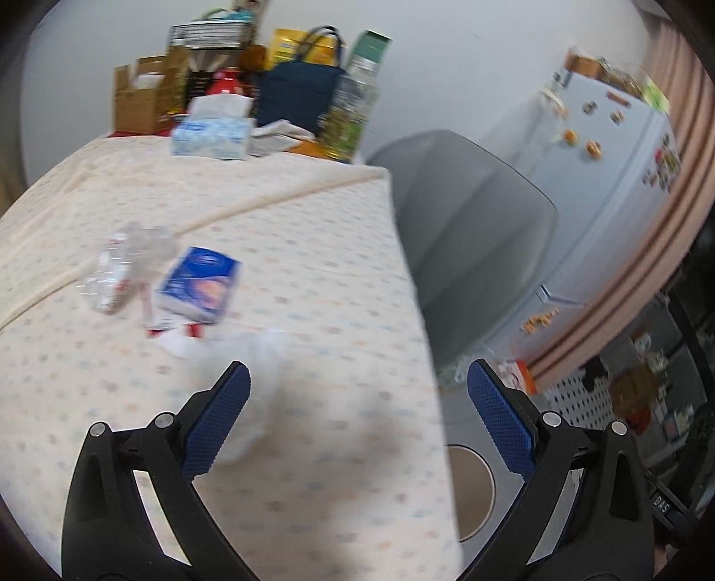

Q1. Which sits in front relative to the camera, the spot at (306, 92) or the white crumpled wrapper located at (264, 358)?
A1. the white crumpled wrapper located at (264, 358)

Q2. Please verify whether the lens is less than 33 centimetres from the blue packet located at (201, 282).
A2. yes

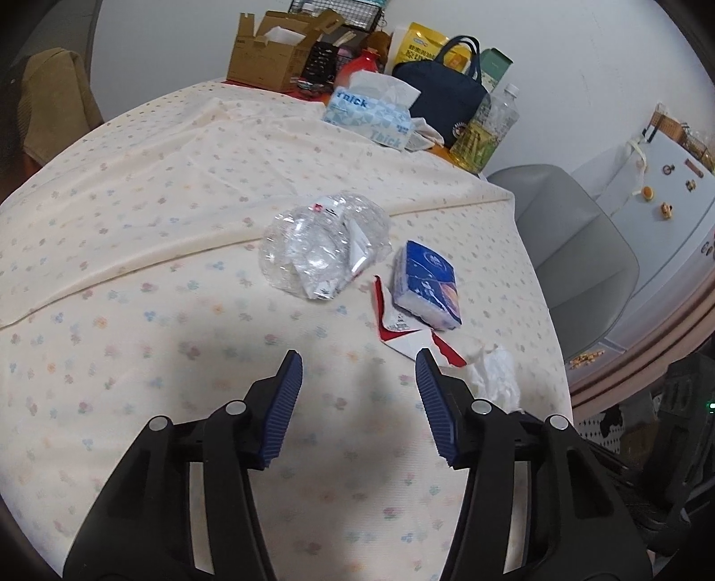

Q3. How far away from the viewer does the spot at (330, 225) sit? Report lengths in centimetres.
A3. about 18.7 centimetres

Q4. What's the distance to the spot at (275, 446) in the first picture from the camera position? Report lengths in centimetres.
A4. about 15.8 centimetres

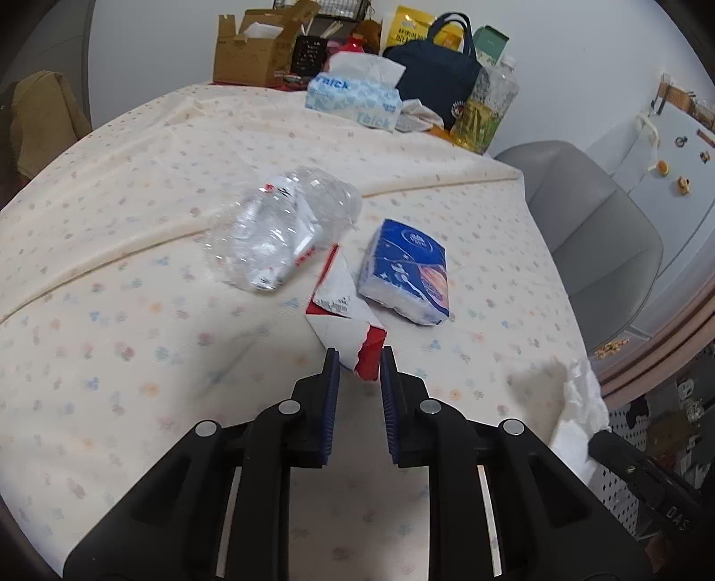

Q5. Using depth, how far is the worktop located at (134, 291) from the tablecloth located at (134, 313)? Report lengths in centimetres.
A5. about 1.6 centimetres

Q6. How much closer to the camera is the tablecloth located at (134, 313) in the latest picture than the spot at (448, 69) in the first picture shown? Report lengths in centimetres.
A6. 60.7 centimetres

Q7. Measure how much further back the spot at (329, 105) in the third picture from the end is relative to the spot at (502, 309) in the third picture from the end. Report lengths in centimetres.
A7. about 8.7 centimetres

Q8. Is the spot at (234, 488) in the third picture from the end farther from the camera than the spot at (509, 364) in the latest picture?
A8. no

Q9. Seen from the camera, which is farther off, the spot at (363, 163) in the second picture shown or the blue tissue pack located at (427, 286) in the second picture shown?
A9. the spot at (363, 163) in the second picture shown

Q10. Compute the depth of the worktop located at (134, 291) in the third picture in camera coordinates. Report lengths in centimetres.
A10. about 12.2 centimetres

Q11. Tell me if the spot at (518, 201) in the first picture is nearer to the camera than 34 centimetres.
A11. no

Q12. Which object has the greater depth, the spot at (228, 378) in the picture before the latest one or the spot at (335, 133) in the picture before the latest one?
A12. the spot at (335, 133) in the picture before the latest one

